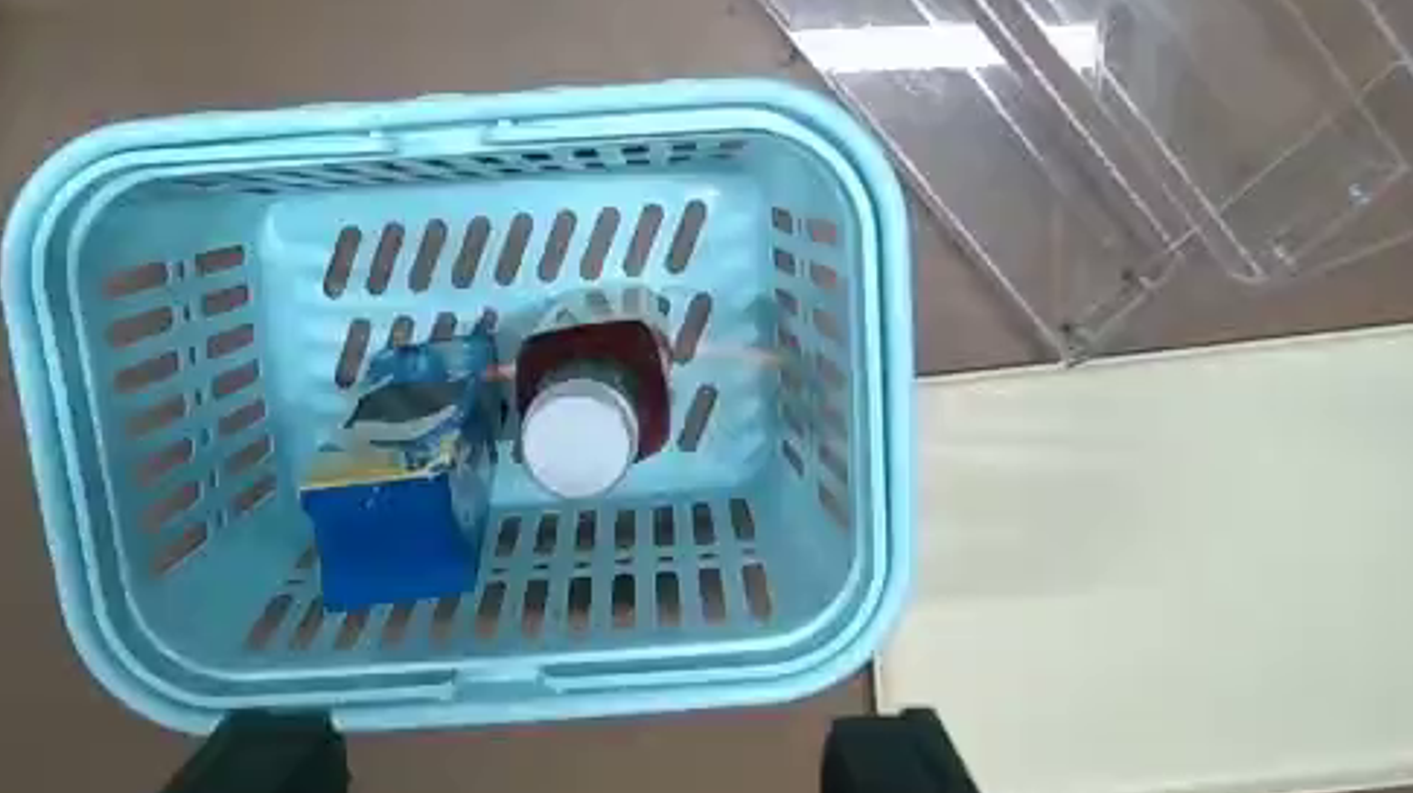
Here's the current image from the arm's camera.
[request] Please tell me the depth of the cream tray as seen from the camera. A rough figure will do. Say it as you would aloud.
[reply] sixty centimetres
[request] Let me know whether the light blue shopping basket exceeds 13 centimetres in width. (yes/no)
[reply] yes
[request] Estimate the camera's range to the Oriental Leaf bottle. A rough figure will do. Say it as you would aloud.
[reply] thirty-eight centimetres
